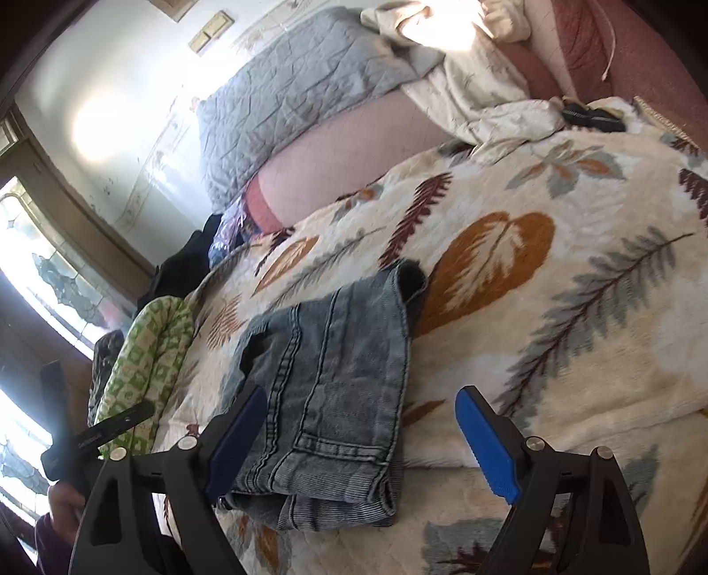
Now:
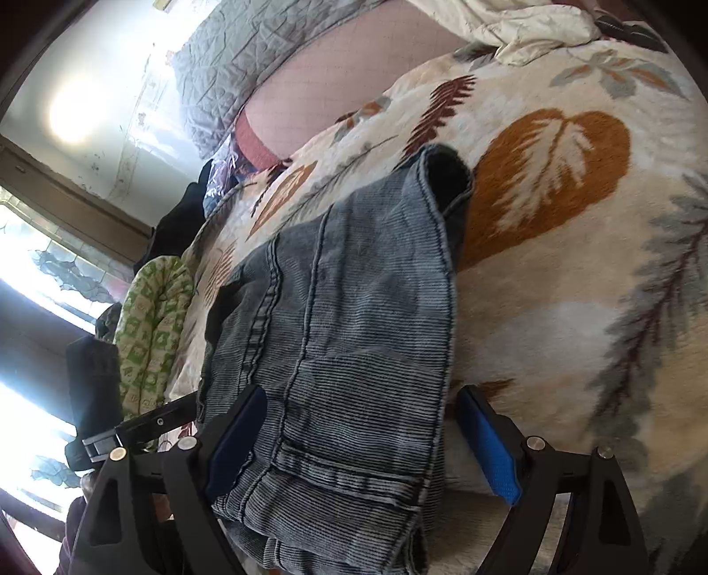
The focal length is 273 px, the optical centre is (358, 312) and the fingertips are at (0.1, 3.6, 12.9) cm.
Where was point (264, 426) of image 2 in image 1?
[290, 424]
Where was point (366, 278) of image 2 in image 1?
[359, 338]
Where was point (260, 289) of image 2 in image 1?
[285, 340]
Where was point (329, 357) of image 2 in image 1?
[335, 383]
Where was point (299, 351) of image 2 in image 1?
[315, 379]
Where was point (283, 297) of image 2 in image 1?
[302, 346]
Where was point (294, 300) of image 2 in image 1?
[311, 349]
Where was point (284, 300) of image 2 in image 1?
[303, 348]
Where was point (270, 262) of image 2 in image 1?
[293, 322]
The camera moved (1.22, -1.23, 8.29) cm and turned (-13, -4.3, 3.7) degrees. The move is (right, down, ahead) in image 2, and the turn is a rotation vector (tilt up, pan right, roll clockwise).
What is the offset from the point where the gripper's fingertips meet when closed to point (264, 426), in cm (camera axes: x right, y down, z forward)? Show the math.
Same point in image 1: (290, 424)
Lens distortion: noticeable, but triangulation still works here
Without the rotation = (290, 424) rotated by (13, 4.3, -3.7) degrees = (320, 359)
Shift in y = 359 − 426 = -67 px
Pixels from centre = 359 − 312 = 47 px
Depth = (focal length × move down − pixels from centre × move ahead) / shift = (273 × (-1.23) − 47 × 8.29) / (-67) = (-335.79 − 389.63) / (-67) = -725.42 / (-67) = 10.8 cm
Right of the camera ≈ -4.2 cm
Down from the camera ≈ 5.1 cm
Offset = (right, down, depth) − fingertips = (-4.2, 5.1, 10.8) − (0.1, 3.6, 12.9) = (-4.3, 1.5, -2.1) cm
If I closed now, would that point be between the fingertips? maybe
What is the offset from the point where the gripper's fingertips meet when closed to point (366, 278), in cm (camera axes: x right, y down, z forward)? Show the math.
Same point in image 1: (359, 338)
Lens distortion: small
Without the rotation = (359, 338) rotated by (13, 4.3, -3.7) degrees = (379, 275)
Shift in x = 379 − 366 = 13 px
Pixels from centre = 379 − 358 = 21 px
Depth = (focal length × move right − pixels from centre × move ahead) / shift = (273 × 1.22 − 21 × 8.29) / 13 = (333.06 − 174.09) / 13 = 158.97 / 13 = 12.2 cm
Right of the camera = (x − centre x) × depth / focal length = (366 − 358) × 12.2 / 273 = 0.4 cm
Down from the camera = (y − centre y) × depth / focal length = (278 − 312) × 12.2 / 273 = -1.5 cm
Offset = (right, down, depth) − fingertips = (0.4, -1.5, 12.2) − (0.1, 3.6, 12.9) = (0.3, -5.1, -0.7) cm
If I closed now, would that point be between the fingertips? no
